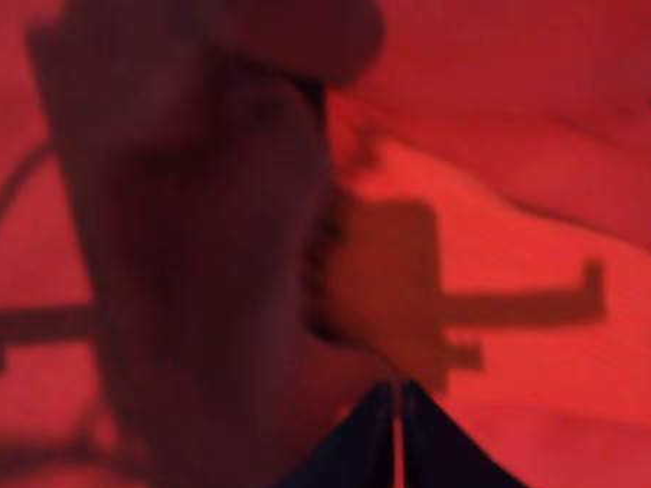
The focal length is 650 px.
Query: What's the range from the camera to the point at (275, 53)? Answer in inches. Digits only.
Result: 8.2
Query: What's the camera's distance to the point at (563, 108)? Answer in inches. Digits only.
Result: 8.4
Query: From where this photo was taken, how far away is the point at (123, 403)? Answer in inches. Digits only.
Result: 8.0
Query: From this vantage point, how far off is the point at (10, 75)? Answer in inches. Digits only.
Result: 8.1
Query: distance from camera to the point at (330, 346)? Answer in inches. Digits only.
Result: 7.9
